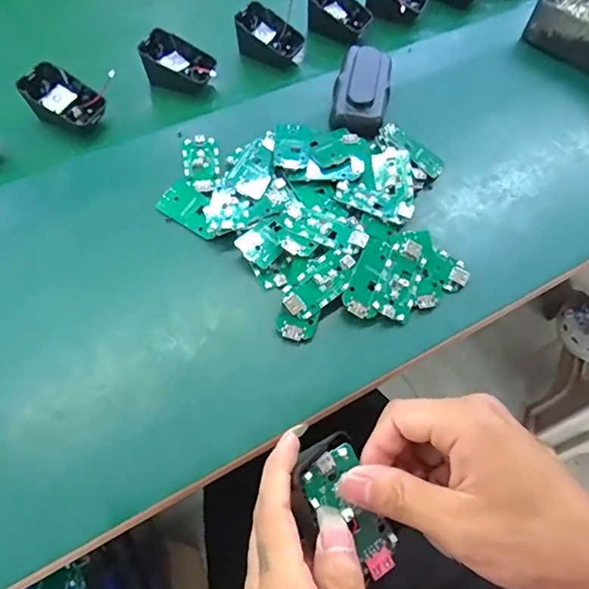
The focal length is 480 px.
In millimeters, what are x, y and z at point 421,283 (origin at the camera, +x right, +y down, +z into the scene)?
(99, -9, 380)

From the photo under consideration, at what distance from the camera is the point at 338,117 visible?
1.488 ft

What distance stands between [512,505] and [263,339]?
0.652ft

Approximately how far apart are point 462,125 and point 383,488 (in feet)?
1.342

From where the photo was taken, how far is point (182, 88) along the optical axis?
0.490 metres

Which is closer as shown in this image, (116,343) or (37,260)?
(116,343)

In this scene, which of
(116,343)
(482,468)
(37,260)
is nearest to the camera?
(482,468)

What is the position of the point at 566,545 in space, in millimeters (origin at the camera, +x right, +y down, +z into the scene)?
(115, 106, 204)

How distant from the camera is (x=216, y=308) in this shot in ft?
1.206

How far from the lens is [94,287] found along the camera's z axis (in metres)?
0.374

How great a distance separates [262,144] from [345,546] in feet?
1.061

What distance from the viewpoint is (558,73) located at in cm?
52.6

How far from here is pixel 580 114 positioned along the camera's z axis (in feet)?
1.628

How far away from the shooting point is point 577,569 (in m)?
0.203

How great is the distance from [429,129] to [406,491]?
410 mm

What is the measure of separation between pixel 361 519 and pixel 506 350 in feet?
3.263

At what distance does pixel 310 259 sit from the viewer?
375 millimetres

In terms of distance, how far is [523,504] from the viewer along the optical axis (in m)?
0.209

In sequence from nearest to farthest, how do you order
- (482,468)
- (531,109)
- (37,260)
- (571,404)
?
1. (482,468)
2. (37,260)
3. (531,109)
4. (571,404)

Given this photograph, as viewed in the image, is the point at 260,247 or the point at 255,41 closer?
the point at 260,247

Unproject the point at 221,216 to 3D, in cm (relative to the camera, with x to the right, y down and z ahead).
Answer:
(-5.9, -6.3, 39.1)

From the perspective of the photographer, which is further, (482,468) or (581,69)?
(581,69)

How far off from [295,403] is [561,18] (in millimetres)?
489
